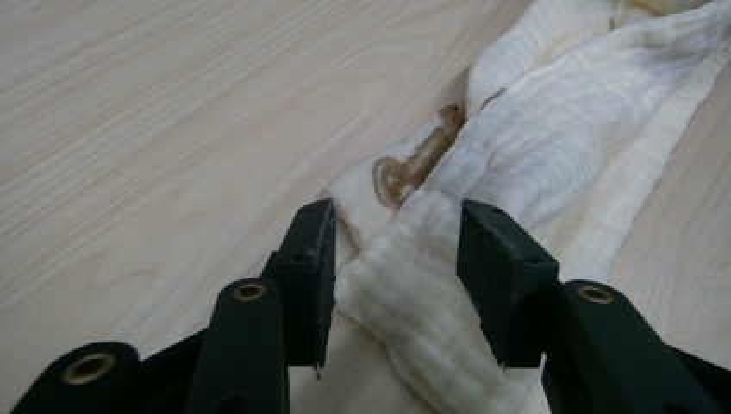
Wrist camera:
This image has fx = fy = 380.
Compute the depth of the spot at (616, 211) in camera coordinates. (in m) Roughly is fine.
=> Roughly 0.16 meters.
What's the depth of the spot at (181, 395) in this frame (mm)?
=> The depth is 61 millimeters.
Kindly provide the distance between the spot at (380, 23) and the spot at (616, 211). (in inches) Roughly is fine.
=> About 6 inches, straight-line.
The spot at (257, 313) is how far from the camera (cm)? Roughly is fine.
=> It's about 6 centimeters away.
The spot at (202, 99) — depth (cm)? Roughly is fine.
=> I'd estimate 18 centimeters.
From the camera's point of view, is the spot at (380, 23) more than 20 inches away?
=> No.
